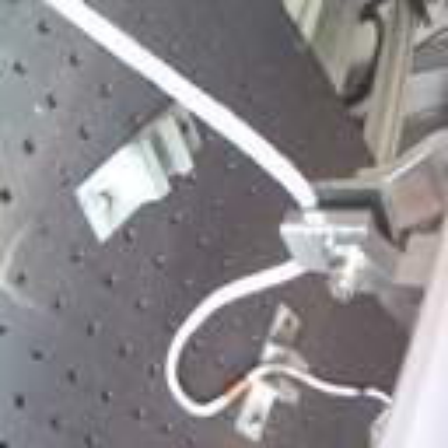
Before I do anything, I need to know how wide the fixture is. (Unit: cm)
3.7 cm

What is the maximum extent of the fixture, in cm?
8.6 cm

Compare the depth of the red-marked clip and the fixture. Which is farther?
the red-marked clip

